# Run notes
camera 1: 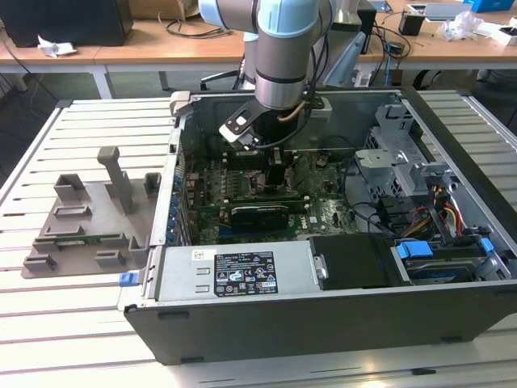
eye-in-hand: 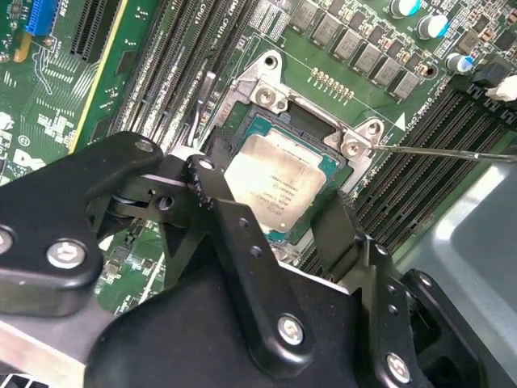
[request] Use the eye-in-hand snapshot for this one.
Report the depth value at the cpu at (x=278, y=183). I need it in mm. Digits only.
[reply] 153
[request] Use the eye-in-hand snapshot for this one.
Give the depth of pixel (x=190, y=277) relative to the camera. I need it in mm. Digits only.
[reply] 74
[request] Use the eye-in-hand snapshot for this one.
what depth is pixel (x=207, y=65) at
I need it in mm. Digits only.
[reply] 136
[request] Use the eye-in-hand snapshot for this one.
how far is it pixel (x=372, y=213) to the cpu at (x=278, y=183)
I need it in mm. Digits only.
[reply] 55
